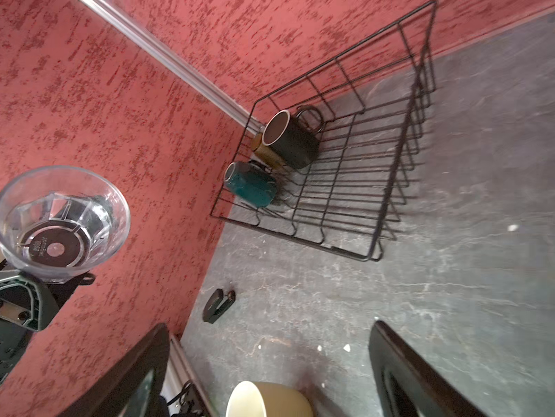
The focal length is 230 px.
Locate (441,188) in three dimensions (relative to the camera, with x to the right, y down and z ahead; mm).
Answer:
(226, -26, 336)

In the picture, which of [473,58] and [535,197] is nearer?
[535,197]

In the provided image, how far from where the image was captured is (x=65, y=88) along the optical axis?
55.0 cm

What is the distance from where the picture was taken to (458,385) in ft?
0.835

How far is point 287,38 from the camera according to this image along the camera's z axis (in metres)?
0.510

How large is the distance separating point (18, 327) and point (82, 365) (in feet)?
1.859

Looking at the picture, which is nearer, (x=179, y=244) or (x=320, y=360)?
(x=320, y=360)

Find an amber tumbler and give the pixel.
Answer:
[263,153]

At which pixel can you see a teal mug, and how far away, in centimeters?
[250,184], 53.4 centimeters

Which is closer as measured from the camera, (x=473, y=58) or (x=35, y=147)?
(x=473, y=58)

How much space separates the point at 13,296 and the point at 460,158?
520 millimetres

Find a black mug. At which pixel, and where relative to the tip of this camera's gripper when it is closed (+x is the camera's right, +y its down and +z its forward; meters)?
(291, 141), offset (0.032, -0.177, 0.381)

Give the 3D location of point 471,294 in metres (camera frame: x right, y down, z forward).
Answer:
(0.215, 0.089, 0.274)

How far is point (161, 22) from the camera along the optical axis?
0.583 meters

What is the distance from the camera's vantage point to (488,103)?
0.332 metres

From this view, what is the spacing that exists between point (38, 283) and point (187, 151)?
0.615 meters

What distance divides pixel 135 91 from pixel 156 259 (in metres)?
0.464

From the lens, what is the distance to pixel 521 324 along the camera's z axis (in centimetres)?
24.0

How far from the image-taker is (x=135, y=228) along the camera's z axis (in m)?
0.663

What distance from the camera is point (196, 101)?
2.478 feet
